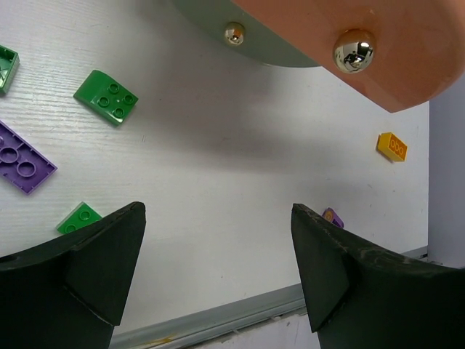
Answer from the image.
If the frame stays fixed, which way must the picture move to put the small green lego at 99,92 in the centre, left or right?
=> right
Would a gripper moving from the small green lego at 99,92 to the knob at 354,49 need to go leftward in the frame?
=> no
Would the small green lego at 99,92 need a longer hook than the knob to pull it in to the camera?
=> yes
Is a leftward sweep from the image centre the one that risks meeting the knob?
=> no
